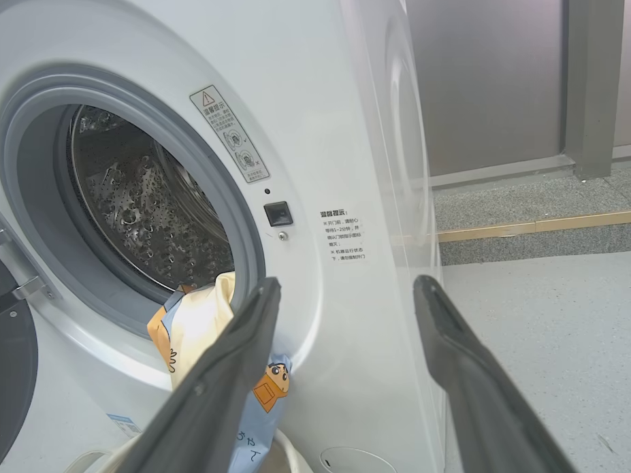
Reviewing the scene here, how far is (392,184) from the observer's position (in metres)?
0.292

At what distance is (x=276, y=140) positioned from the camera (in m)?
0.259

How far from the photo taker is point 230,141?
291 mm

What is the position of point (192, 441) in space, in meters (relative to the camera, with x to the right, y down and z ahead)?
(-0.022, 0.036, 0.061)

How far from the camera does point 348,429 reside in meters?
0.415

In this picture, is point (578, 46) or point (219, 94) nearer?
point (219, 94)

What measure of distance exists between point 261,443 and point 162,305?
0.257 metres

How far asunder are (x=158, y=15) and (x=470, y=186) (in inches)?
43.85

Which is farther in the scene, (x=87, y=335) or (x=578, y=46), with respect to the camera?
(x=578, y=46)

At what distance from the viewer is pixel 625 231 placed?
0.778 m

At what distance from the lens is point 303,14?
0.211 m

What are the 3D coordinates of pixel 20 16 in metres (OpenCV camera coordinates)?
(-0.253, -0.189, 0.295)

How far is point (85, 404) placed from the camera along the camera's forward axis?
0.617 m

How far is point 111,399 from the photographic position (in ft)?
1.965

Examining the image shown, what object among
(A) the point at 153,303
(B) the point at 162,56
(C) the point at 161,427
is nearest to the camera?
(C) the point at 161,427

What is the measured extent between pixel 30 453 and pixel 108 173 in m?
0.446

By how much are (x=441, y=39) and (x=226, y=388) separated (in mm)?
1187

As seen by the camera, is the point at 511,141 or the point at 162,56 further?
the point at 511,141

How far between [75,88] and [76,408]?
0.552 m

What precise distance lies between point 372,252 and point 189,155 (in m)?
0.180

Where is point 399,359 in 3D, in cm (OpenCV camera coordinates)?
(8.5, 12.4, 33.0)

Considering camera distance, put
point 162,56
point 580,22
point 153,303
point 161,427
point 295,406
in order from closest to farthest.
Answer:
1. point 161,427
2. point 162,56
3. point 295,406
4. point 153,303
5. point 580,22

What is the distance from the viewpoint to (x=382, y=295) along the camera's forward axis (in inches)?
11.72
